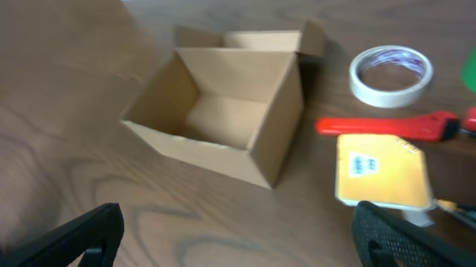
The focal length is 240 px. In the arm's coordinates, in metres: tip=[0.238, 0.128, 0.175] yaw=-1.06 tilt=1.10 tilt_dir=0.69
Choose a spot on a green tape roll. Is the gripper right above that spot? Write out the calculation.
Green tape roll: at (468, 75)
Where the gripper would land: below the image
Error right in the image: about 0.229 m
Error up in the image: about 0.196 m
Image right, in the arm's axes = (cos(yaw), sin(yaw)) = (cos(-1.06), sin(-1.06)) = (0.489, -0.872)
Image up, in the arm's axes = (-sin(yaw), cos(yaw)) = (0.872, 0.489)
Move = error right * image right + error up * image up = 0.229 * (0.489, -0.872) + 0.196 * (0.872, 0.489) = (0.283, -0.104) m
Target = tip + move = (0.238, 0.128) + (0.283, -0.104) = (0.521, 0.024) m
Length of the move = sqrt(0.283^2 + (-0.104)^2) = 0.302 m
Lined up (within 0.02 m)? 0.302 >= 0.02, so no
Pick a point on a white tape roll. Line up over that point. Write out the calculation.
White tape roll: at (397, 55)
Where the gripper would land: below the image
Error right in the image: about 0.175 m
Error up in the image: about 0.255 m
Image right, in the arm's axes = (cos(yaw), sin(yaw)) = (cos(-1.06), sin(-1.06)) = (0.489, -0.872)
Image up, in the arm's axes = (-sin(yaw), cos(yaw)) = (0.872, 0.489)
Move = error right * image right + error up * image up = 0.175 * (0.489, -0.872) + 0.255 * (0.872, 0.489) = (0.308, -0.028) m
Target = tip + move = (0.238, 0.128) + (0.308, -0.028) = (0.546, 0.100) m
Length of the move = sqrt(0.308^2 + (-0.028)^2) = 0.309 m
Lined up before the move (within 0.02 m)? 0.309 >= 0.02, so no
